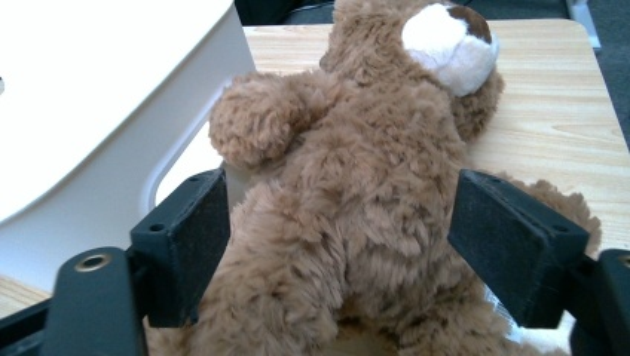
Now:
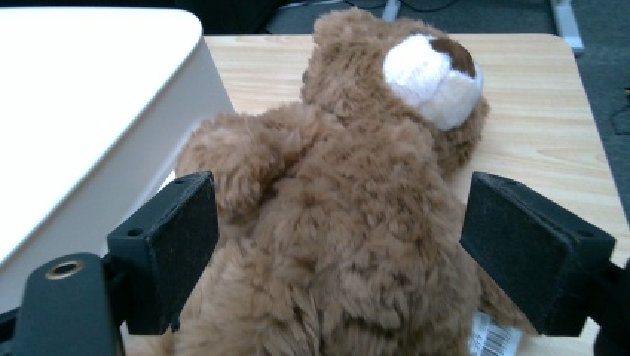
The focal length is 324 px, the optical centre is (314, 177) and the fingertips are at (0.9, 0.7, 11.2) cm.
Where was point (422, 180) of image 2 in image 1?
[440, 131]
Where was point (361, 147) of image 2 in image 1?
[382, 101]
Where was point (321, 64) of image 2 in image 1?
[342, 36]
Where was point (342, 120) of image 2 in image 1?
[362, 86]
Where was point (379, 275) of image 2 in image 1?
[401, 206]
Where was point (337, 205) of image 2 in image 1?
[360, 148]
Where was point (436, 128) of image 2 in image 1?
[452, 93]
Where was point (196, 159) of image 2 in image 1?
[231, 105]
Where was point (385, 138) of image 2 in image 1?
[404, 96]
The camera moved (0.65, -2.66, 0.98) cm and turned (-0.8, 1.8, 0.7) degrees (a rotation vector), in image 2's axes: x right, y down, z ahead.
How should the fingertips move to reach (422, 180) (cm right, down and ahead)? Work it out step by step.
In image 1: (440, 131)
Lens distortion: small
Without the rotation = (440, 131) rotated by (0.8, -1.8, -0.7) degrees = (428, 125)
Disparity in y = 125 - 180 = -55 px
Pixels from centre = 125 - 177 = -52 px
Depth = (focal length · move down - pixels from centre · move ahead) / disparity = (324 · (-2.66) - (-52) · 0.98) / (-55) = (-861.84 - (-50.96)) / (-55) = -810.88 / (-55) = 14.7 cm
Right of the camera = (x - centre x) · depth / focal length = (422 - 314) · 14.7 / 324 = 4.9 cm
Down from the camera = (y - centre y) · depth / focal length = (180 - 177) · 14.7 / 324 = 0.1 cm
From the fingertips = (right, down, depth) - fingertips = (4.9, 0.1, 14.7) - (0.9, 0.7, 11.2) = (4.0, -0.6, 3.5) cm
Would closing now pinch that exact spot? no
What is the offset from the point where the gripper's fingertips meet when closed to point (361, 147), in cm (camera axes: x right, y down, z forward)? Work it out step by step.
In image 1: (382, 101)
Lens distortion: small
Without the rotation = (382, 101) rotated by (0.8, -1.8, -0.7) degrees = (371, 96)
Disparity in y = 96 - 147 = -51 px
Pixels from centre = 96 - 177 = -81 px
Depth = (focal length · move down - pixels from centre · move ahead) / disparity = (324 · (-2.66) - (-81) · 0.98) / (-51) = (-861.84 - (-79.38)) / (-51) = -782.46 / (-51) = 15.3 cm
Right of the camera = (x - centre x) · depth / focal length = (361 - 314) · 15.3 / 324 = 2.2 cm
Down from the camera = (y - centre y) · depth / focal length = (147 - 177) · 15.3 / 324 = -1.4 cm
From the fingertips = (right, down, depth) - fingertips = (2.2, -1.4, 15.3) - (0.9, 0.7, 11.2) = (1.3, -2.1, 4.1) cm
Would closing now pinch that exact spot? no
